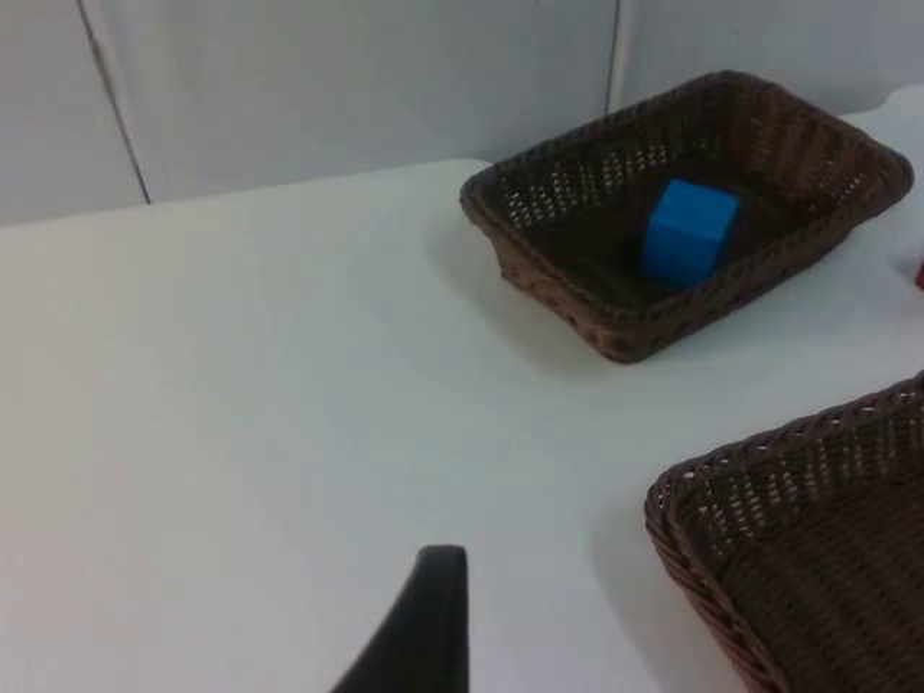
Along the camera's viewing axis, the blue cube is 59.1 centimetres out.
Taking its longest dimension, the blue cube measures about 7.2 centimetres.
Width-wise, the blue cube comes in at 5.1 centimetres.
